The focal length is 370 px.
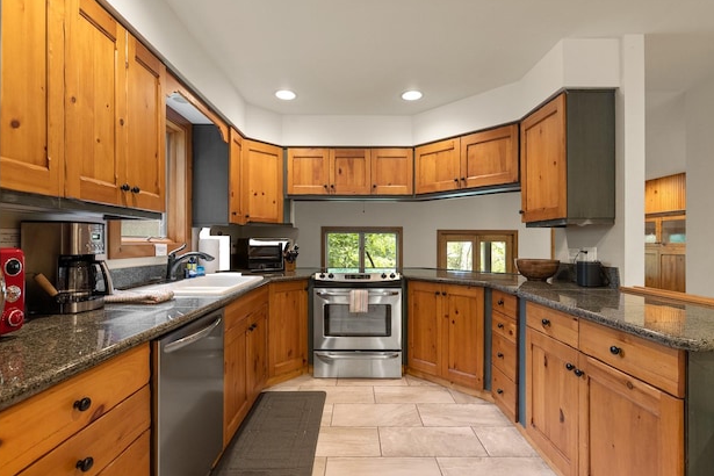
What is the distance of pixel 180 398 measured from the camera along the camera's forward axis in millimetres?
1416

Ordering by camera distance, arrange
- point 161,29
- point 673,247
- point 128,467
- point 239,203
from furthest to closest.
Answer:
point 673,247 > point 239,203 > point 161,29 > point 128,467

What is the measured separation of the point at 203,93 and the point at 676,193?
729 centimetres

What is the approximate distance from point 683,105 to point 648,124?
525 mm

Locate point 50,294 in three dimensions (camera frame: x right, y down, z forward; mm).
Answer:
(-1146, 211, 1370)

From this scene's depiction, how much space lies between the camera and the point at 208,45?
2367 millimetres

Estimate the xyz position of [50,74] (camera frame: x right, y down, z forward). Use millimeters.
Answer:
(-985, -524, 1186)

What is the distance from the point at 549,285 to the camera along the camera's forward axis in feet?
8.07

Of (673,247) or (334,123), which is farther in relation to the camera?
(673,247)

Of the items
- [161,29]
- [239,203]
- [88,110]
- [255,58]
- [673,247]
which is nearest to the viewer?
[88,110]

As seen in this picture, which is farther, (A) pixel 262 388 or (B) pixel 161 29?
(A) pixel 262 388

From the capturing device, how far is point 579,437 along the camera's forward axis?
160cm

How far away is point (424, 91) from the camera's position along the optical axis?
3040mm

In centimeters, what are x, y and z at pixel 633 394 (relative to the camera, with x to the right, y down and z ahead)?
(96, 55, 129)

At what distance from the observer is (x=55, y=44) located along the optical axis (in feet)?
3.96

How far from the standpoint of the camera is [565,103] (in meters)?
2.33

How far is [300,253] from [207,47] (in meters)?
2.21

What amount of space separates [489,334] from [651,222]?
19.8ft

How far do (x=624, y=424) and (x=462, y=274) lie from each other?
208cm

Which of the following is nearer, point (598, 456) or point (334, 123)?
point (598, 456)

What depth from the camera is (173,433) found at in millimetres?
1351

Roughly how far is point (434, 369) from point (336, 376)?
83 centimetres

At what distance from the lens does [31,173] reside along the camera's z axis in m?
1.11
